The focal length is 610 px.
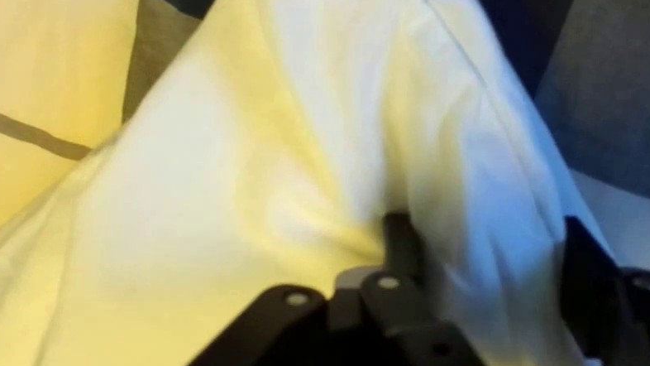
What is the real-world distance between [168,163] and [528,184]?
0.11 meters

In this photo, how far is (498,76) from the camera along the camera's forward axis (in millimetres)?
143

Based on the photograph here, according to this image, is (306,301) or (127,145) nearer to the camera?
(306,301)

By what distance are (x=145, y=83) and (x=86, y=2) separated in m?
0.04

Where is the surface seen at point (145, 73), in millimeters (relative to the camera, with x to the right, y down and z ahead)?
(-69, -42, 242)

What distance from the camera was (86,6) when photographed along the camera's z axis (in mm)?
244

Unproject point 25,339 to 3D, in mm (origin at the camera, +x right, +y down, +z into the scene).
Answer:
(-110, 58, 231)

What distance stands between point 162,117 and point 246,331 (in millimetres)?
103

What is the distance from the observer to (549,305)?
14.6 cm

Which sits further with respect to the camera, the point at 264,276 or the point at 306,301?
the point at 264,276

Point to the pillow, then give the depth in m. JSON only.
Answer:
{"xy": [188, 206], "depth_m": 0.189}

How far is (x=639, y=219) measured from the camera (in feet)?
0.57

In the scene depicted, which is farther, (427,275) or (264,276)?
(264,276)

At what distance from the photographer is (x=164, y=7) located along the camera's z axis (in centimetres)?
23.0

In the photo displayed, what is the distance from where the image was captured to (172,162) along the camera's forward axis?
191 mm

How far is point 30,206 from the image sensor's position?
272 millimetres

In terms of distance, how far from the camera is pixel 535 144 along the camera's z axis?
145mm
